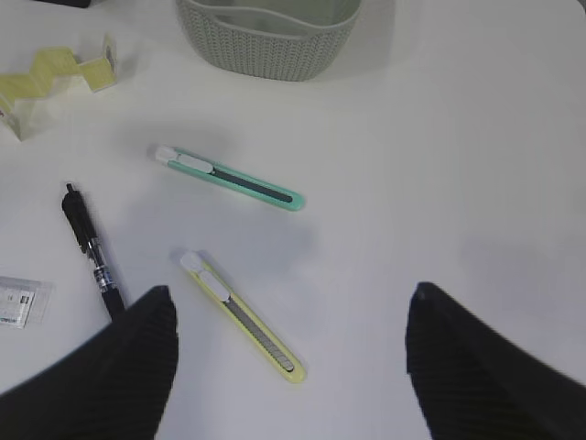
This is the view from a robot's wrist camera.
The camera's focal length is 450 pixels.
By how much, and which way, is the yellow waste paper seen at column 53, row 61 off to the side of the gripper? left 0.191 m
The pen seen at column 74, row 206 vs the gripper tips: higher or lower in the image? higher
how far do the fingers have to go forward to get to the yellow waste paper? 0.296 m
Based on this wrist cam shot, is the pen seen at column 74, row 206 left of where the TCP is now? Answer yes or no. yes
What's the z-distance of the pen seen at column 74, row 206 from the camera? 0.350 m
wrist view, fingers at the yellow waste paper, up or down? up
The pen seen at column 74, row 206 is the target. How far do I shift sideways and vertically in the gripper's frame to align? left 0.163 m, down 0.074 m
